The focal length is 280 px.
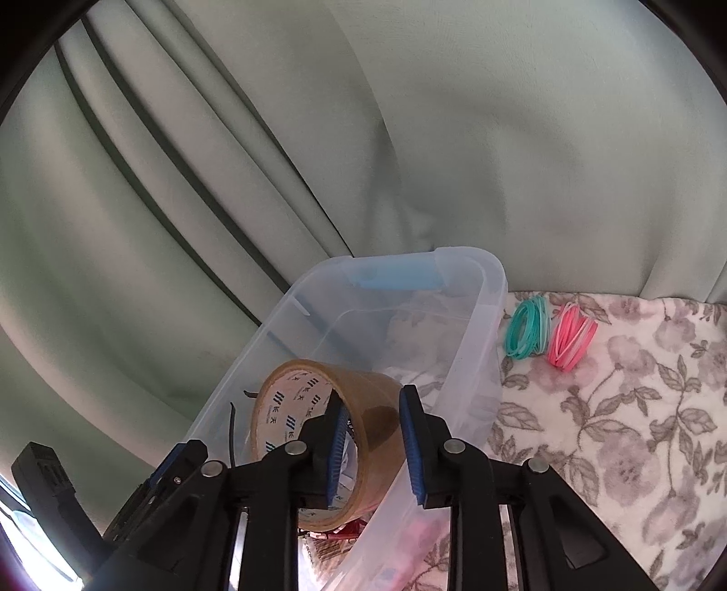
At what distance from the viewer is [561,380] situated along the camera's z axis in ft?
0.76

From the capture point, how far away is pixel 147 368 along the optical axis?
251mm

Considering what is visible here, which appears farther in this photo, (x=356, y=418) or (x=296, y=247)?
(x=296, y=247)

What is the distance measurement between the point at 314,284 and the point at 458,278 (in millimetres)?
154

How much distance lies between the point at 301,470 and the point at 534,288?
0.34 meters

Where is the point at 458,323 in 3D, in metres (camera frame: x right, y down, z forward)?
(0.079, 0.004, 0.234)

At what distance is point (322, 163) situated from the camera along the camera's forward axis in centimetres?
28.1

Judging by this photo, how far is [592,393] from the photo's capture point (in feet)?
0.66

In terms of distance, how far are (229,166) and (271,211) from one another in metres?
0.07

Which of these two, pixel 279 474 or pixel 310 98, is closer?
pixel 279 474

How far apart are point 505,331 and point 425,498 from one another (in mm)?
291

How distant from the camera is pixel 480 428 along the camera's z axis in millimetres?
214

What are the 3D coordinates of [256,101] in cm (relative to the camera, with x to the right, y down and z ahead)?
(-12.1, -23.7, 22.0)

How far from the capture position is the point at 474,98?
16.1 centimetres

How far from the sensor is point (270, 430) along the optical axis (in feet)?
0.50

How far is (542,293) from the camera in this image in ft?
0.98

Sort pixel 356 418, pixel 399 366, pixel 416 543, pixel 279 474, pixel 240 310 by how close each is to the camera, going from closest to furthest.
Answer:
pixel 279 474
pixel 356 418
pixel 416 543
pixel 240 310
pixel 399 366

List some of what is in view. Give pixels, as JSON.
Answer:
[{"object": "floral cloth", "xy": [613, 409]}, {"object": "clear plastic bin", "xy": [481, 328]}]
